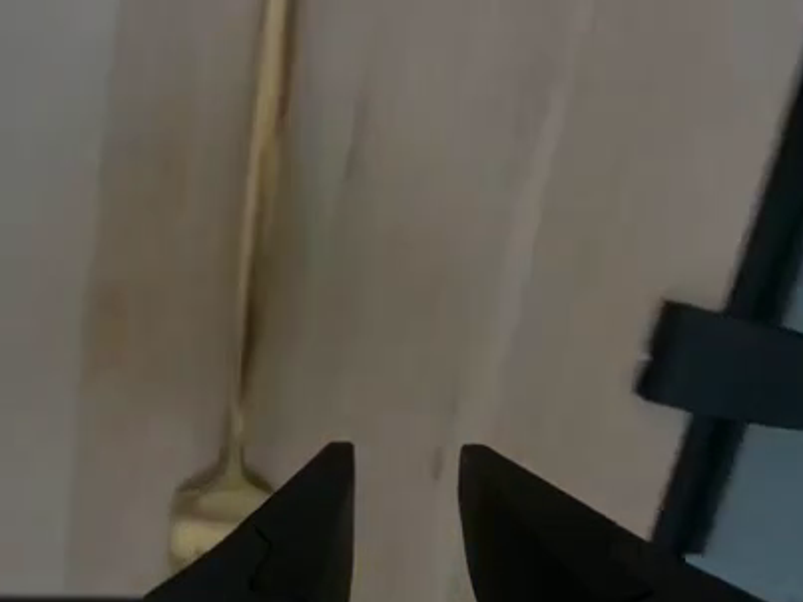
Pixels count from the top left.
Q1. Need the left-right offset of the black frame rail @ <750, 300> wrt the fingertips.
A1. right by 98 millimetres

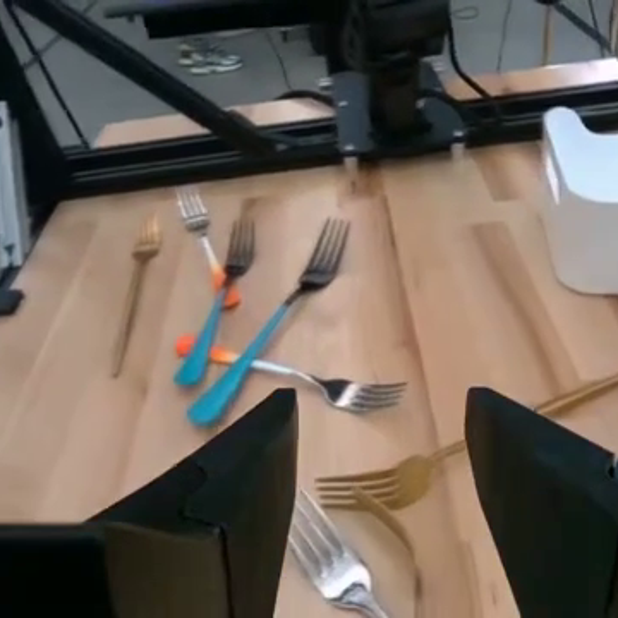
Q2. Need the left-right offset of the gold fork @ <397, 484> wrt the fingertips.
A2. right by 21 millimetres

